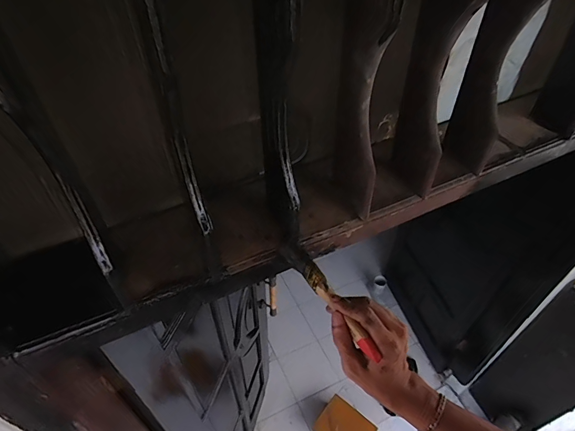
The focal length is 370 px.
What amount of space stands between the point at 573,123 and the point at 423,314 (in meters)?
1.830

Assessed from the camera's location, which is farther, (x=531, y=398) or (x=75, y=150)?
(x=531, y=398)

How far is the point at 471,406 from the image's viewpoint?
207.7 cm

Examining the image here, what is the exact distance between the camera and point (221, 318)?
1.332 metres

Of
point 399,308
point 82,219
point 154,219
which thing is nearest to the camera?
point 82,219

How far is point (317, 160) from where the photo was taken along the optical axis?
1.893 ft

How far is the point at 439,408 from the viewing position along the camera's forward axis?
39.9 centimetres

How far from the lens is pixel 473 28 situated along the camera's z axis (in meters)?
0.519

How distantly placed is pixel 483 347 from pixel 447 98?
1945mm

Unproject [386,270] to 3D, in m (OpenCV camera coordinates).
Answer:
(0.672, 0.376, 2.542)

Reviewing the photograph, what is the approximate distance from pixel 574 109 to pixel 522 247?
1.390 m

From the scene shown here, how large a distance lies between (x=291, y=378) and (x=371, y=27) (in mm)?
2338

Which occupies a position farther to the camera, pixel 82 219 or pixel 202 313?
pixel 202 313

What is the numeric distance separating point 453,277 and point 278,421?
127.1cm

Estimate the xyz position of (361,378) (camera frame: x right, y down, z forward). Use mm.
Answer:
(79, 176, 403)

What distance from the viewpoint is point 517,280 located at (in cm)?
190.0

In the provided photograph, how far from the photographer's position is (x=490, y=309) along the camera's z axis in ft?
6.702

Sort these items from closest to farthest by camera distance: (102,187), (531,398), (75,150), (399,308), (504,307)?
(75,150) < (102,187) < (531,398) < (504,307) < (399,308)

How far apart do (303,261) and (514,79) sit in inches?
20.87

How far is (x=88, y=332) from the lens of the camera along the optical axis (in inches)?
15.40

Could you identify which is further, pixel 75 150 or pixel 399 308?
pixel 399 308

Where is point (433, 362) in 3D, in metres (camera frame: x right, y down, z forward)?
(0.864, 0.870, 2.219)

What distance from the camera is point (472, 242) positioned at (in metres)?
1.874
